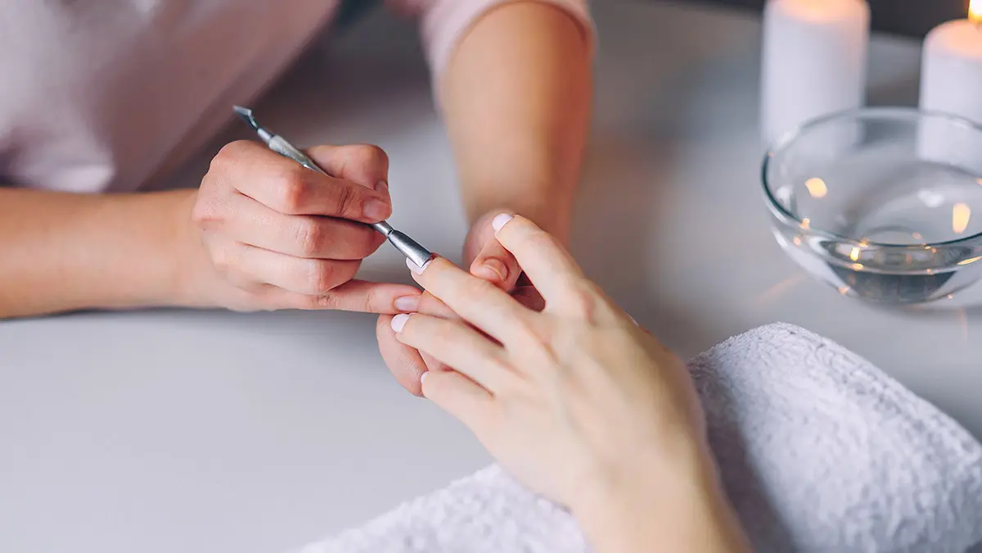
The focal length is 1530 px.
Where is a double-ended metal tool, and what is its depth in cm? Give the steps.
Pixel: (308, 162)
Endpoints: (235, 107), (427, 260)
Span in pixels = √((427 - 235)² + (260 - 107)²) = 246 px
Real span ≈ 11.5 cm
Depth = focal length × real span / span in pixels = 1530 × 11.5 / 246 = 71.5 cm
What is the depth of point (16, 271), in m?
0.766
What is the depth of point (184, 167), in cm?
89.6
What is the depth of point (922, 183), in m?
0.816
